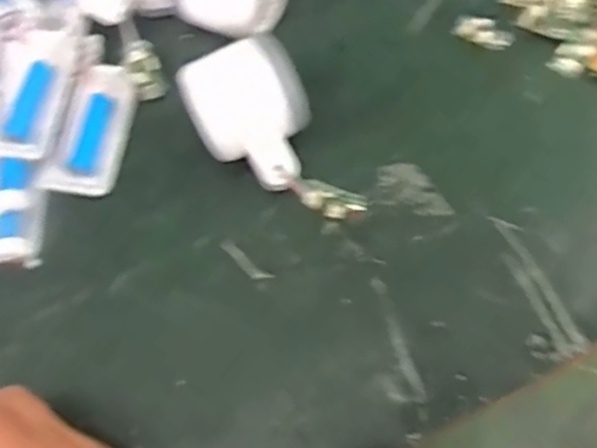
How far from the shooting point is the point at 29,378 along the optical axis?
0.37 meters

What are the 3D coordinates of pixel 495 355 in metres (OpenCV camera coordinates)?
(0.106, 0.071, 0.366)

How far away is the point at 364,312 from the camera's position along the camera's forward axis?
0.38m

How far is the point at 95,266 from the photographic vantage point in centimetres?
39.6

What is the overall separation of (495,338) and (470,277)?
3.6cm

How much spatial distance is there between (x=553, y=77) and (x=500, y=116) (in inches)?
1.69

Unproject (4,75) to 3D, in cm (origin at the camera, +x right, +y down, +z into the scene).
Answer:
(-17.9, -9.1, 42.7)

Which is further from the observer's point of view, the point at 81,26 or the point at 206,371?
the point at 81,26

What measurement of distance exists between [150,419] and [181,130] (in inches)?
6.71

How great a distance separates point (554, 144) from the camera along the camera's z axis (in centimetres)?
41.3

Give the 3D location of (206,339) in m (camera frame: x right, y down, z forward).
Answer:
(-0.051, 0.064, 0.380)

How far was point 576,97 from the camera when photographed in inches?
16.58

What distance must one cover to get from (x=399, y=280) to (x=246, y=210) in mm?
98

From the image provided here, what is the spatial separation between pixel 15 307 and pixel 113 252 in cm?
6.2

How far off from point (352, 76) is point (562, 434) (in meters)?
0.82

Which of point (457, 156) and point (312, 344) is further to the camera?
point (457, 156)

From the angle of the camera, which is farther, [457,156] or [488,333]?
[457,156]

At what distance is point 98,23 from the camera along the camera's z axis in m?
0.43

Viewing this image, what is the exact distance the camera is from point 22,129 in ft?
1.33

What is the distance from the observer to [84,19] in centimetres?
43.2

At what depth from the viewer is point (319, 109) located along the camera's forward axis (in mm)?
418
